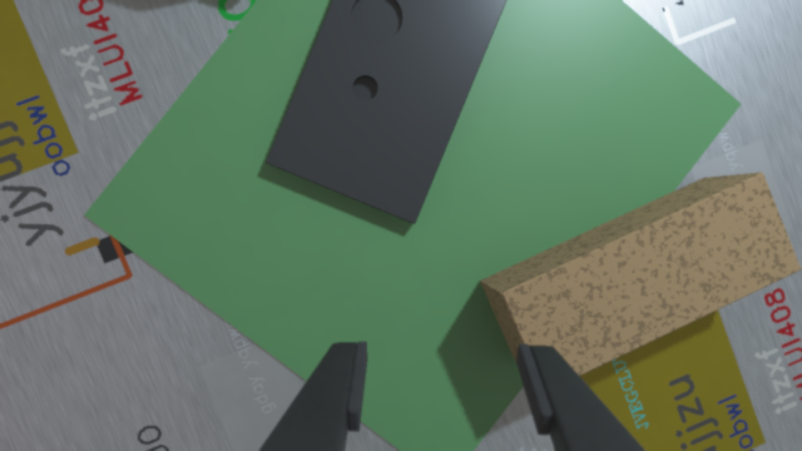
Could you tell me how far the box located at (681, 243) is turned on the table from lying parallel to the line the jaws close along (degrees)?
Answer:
25
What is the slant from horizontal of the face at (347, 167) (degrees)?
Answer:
0
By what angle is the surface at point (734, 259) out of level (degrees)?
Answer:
0
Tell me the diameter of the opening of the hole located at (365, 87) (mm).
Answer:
14
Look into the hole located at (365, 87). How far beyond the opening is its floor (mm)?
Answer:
6
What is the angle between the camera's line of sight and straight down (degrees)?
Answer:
5
